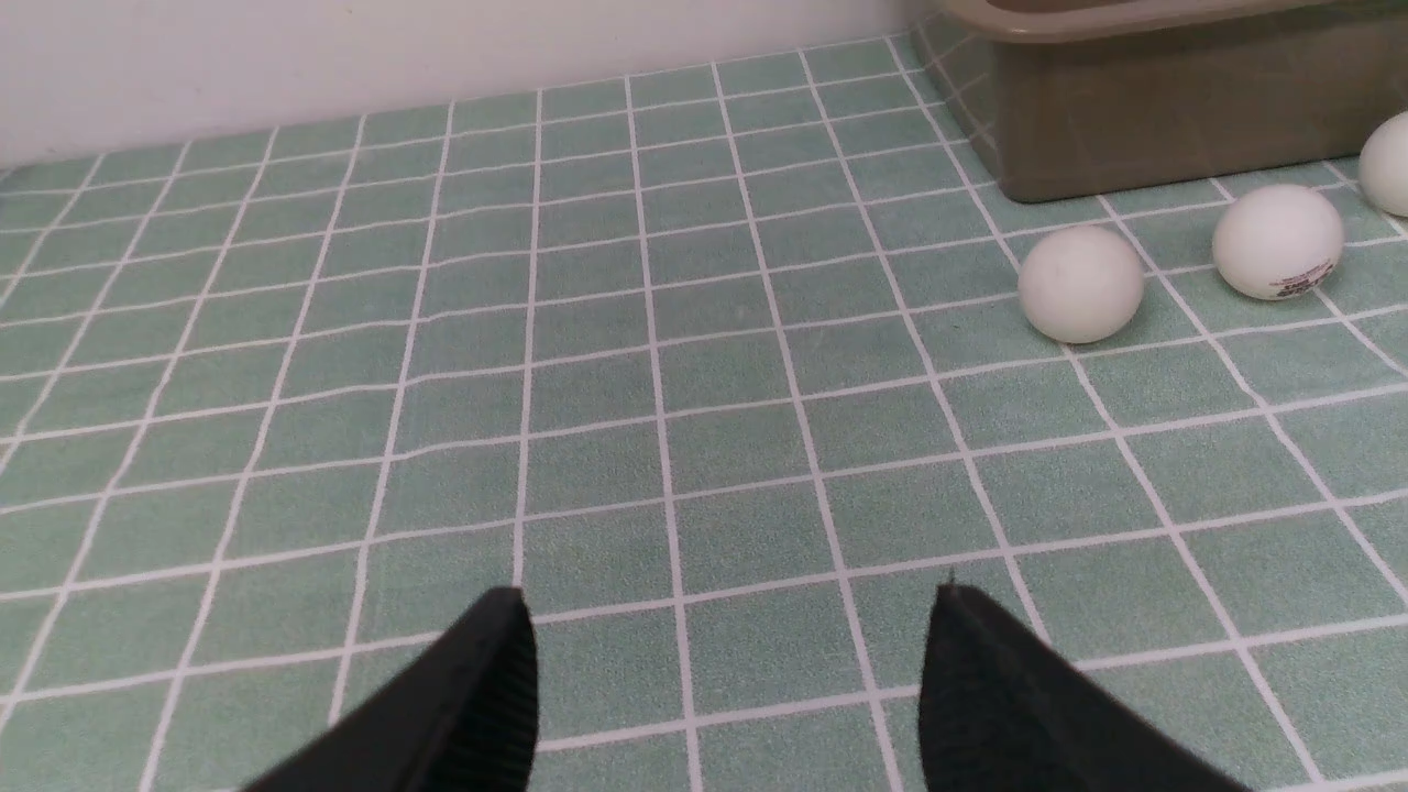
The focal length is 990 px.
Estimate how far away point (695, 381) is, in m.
0.360
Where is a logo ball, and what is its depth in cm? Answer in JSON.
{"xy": [1277, 242], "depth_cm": 34.0}
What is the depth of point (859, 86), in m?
0.516
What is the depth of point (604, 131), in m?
0.508
